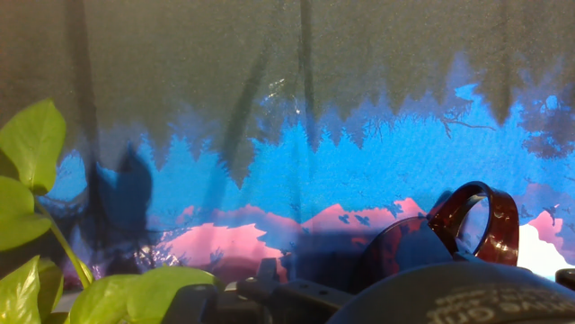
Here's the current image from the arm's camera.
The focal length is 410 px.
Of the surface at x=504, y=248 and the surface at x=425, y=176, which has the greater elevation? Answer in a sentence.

The one that's higher is the surface at x=504, y=248.

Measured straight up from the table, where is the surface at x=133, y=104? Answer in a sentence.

Relative to the table, the height of the surface at x=133, y=104 is 0.0 cm.

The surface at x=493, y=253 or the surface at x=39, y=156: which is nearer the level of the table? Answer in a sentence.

The one that's lower is the surface at x=493, y=253.

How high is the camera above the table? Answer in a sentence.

The lens's height over the table is 42.3 cm.

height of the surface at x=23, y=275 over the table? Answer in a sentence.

Measured up from the table, the surface at x=23, y=275 is at 17.8 cm.

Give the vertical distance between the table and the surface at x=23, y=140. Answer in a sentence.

The surface at x=23, y=140 is 17.8 cm above the table.

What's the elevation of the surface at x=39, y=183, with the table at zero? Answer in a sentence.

Relative to the table, the height of the surface at x=39, y=183 is 18.2 cm.

